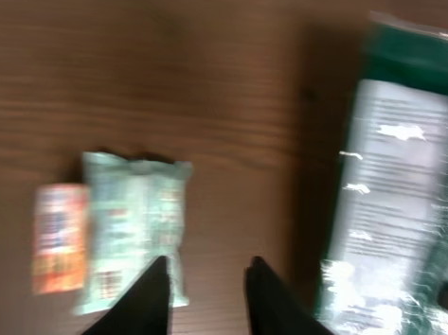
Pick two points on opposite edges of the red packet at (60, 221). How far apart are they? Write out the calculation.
Real size ≈ 7.5 cm
Edges: (58, 291), (62, 183)
Size in the image = √((62 - 58)² + (291 - 183)²) = 108 px
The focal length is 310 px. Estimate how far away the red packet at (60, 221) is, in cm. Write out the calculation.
Distance from the camera = focal length × real size / size in the image = 310 × 7.5 / 108 = 21.5 cm
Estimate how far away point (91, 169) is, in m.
0.255
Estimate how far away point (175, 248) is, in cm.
28.1
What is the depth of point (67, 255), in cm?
21.4
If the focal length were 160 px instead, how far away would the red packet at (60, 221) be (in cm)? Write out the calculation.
Distance from the camera = focal length × real size / size in the image = 160 × 7.5 / 108 = 11.1 cm
